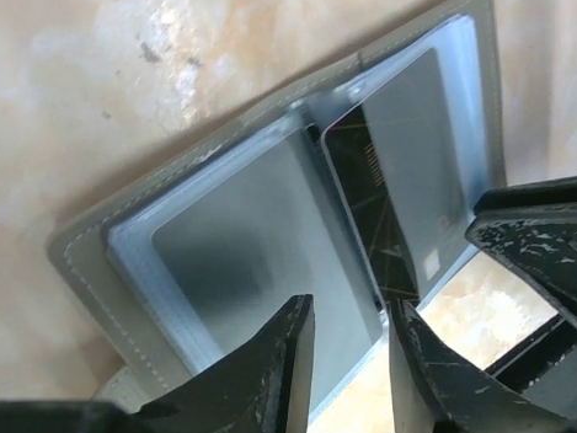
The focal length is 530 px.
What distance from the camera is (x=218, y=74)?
0.478 feet

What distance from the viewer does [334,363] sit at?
182mm

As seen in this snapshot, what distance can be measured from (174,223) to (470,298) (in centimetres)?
15.1

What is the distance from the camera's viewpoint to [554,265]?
18.1 centimetres

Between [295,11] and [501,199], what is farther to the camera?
[501,199]

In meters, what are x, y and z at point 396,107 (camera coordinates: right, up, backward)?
(0.034, 0.033, -0.163)

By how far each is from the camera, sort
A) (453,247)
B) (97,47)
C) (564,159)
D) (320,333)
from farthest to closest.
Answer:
(564,159), (453,247), (320,333), (97,47)

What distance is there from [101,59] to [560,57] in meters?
0.19

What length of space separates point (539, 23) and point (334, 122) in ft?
0.38

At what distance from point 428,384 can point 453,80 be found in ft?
0.40

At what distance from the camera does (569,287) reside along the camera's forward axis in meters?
0.18

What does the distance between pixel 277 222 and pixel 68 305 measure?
0.192 feet

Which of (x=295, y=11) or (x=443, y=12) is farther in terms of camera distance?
(x=443, y=12)

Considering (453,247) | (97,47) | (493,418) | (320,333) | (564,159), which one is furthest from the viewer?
(564,159)

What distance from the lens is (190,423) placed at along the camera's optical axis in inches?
2.68

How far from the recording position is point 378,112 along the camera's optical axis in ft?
0.53

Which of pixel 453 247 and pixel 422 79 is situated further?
pixel 453 247

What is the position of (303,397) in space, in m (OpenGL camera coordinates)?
(0.004, -0.042, -0.122)

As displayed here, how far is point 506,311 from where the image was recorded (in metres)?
0.25

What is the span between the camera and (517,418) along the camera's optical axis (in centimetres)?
6.5

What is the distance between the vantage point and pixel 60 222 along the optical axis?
134 mm

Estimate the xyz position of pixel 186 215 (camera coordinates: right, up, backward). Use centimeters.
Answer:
(-2.5, 0.0, -13.8)

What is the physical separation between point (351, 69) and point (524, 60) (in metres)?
0.09
